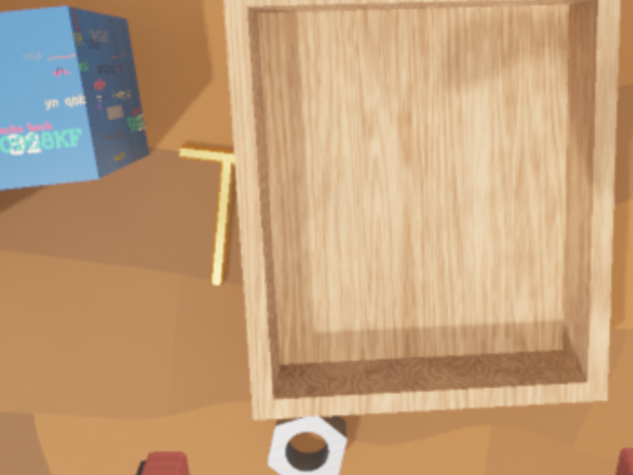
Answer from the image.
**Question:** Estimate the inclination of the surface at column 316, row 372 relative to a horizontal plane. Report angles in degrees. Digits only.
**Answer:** 90

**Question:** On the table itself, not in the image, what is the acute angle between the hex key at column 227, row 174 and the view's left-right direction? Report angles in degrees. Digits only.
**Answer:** 84

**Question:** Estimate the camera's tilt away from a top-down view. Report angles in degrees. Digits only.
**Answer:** 14

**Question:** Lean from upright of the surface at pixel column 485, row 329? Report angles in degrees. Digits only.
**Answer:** 90

